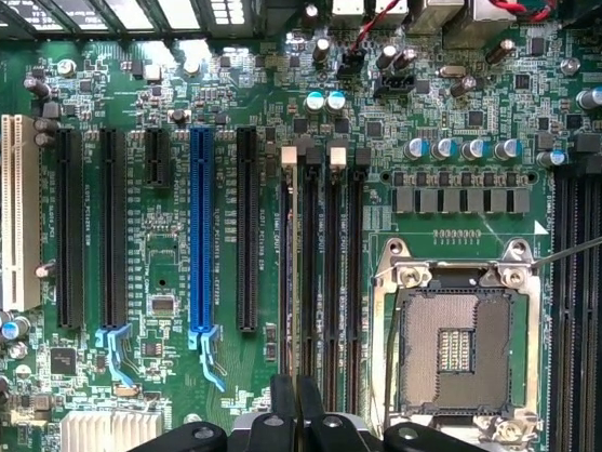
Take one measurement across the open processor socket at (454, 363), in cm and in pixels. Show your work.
Physical size: about 7.9 cm
Opposite edges: (454, 429), (456, 260)
Apparent size = sqrt((456 - 454)^2 + (429 - 260)^2) = 169 px
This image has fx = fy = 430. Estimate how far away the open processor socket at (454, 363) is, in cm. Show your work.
Depth = focal length * physical size / apparent size = 430 * 7.9 / 169 = 20.1 cm
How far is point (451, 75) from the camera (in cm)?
19.3
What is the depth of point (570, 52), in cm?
19.3
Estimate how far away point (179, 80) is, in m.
0.197
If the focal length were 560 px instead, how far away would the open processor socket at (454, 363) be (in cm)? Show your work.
Depth = focal length * physical size / apparent size = 560 * 7.9 / 169 = 26.2 cm
